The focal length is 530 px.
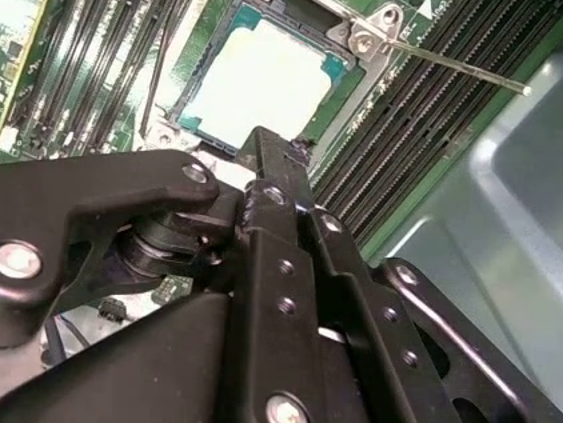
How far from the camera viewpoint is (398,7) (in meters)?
0.190

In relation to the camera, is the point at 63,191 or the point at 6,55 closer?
the point at 63,191

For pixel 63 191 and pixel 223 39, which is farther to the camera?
pixel 223 39

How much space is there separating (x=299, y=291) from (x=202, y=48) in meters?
0.132

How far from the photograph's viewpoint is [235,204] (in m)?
0.120

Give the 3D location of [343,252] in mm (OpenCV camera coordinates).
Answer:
(13, 9, 118)

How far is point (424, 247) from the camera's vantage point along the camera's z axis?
232 millimetres

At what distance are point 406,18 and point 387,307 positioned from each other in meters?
0.132

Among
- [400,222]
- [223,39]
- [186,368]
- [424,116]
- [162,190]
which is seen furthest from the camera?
[400,222]

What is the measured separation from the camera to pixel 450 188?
231 mm

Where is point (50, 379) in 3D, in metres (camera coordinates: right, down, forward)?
(-0.027, 0.019, 0.059)

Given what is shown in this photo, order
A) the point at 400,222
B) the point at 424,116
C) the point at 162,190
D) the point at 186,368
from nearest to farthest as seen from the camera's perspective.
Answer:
the point at 186,368 < the point at 162,190 < the point at 424,116 < the point at 400,222

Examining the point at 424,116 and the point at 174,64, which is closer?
the point at 174,64

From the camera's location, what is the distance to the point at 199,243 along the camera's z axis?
0.110 metres

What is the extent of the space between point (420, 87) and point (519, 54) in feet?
0.122

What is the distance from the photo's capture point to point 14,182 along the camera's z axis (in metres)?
0.077

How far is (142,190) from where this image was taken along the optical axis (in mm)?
94

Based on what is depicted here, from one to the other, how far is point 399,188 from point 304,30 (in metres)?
0.083

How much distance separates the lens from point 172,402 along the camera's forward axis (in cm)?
6.4

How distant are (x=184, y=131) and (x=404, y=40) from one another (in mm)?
91

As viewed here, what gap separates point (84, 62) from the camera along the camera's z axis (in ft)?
0.621

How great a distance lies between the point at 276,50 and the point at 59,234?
0.442 ft

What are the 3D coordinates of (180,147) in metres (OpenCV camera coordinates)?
(-0.041, -0.026, 0.211)
